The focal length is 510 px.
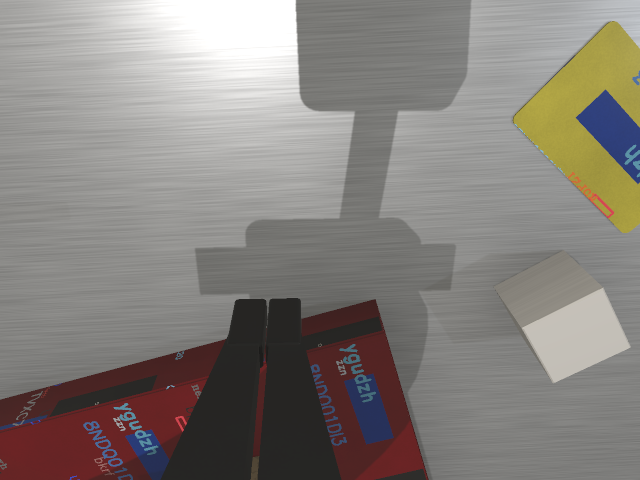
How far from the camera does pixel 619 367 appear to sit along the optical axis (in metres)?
0.288

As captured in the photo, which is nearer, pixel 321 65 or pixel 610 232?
pixel 321 65

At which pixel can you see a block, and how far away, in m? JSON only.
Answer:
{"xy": [562, 316], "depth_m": 0.226}

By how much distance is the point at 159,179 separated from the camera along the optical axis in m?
0.232

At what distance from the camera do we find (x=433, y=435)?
1.000 ft

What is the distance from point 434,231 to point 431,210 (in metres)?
0.011

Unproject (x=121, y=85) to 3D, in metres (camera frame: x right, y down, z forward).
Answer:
(-0.084, -0.065, 0.214)

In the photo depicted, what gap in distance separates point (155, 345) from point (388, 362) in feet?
0.403

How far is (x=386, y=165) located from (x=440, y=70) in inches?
1.80

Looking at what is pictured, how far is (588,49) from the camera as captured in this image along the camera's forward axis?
0.215m

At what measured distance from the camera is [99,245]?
245mm

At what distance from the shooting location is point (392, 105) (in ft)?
0.728

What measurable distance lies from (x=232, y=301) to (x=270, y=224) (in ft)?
0.156

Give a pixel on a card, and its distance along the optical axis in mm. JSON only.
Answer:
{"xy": [618, 129], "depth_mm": 230}

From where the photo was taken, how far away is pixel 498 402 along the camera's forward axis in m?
0.296

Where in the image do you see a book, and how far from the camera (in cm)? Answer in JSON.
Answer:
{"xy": [162, 397], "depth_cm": 24.9}

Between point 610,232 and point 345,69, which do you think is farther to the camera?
point 610,232

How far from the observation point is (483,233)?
25.0cm

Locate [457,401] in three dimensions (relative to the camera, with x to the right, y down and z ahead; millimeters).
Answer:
(78, 92, 294)
